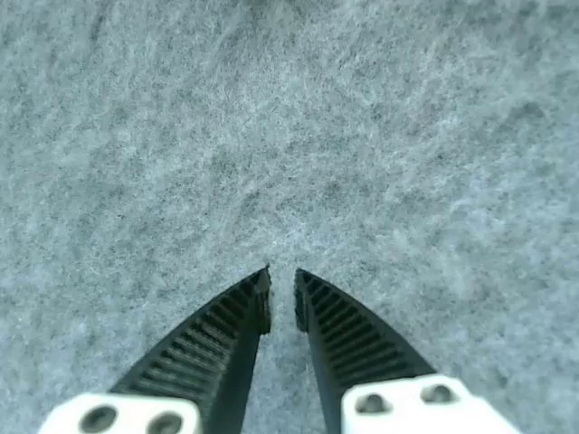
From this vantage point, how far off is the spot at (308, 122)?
It's about 13.7 centimeters away.
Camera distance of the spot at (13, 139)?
About 17.2 centimeters from the camera.
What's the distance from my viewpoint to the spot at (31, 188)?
I'd estimate 16.8 centimeters.
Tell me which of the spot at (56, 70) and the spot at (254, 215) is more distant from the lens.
That would be the spot at (56, 70).
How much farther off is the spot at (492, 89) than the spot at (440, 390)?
Around 4.6 centimeters, I think.
